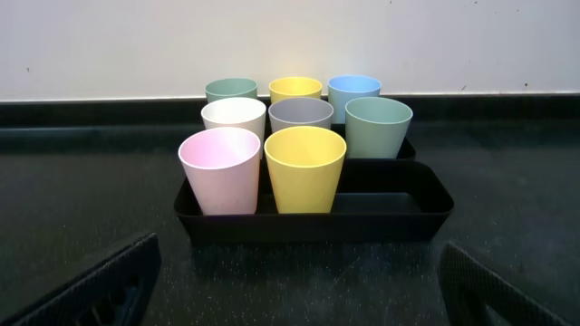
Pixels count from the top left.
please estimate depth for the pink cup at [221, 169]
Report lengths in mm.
250 mm

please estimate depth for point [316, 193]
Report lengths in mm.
265 mm

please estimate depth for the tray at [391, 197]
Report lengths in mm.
344 mm

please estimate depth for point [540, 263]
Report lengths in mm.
265 mm

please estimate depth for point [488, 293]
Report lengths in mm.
65 mm

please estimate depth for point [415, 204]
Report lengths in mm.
333 mm

